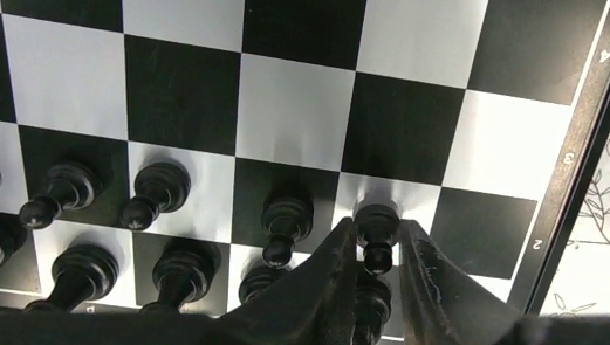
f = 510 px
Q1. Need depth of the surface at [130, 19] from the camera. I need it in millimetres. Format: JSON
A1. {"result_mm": 141}

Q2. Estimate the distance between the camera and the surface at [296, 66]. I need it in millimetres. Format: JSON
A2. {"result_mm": 141}

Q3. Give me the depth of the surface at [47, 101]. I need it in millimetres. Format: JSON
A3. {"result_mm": 155}

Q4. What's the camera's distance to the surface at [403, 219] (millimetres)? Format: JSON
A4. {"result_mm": 159}

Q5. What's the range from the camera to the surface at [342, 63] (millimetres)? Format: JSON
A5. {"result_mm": 139}

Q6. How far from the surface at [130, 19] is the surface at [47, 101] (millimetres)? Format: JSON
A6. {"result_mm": 36}

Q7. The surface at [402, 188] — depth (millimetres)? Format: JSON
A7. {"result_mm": 154}

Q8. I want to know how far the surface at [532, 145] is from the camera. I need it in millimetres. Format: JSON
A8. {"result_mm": 143}

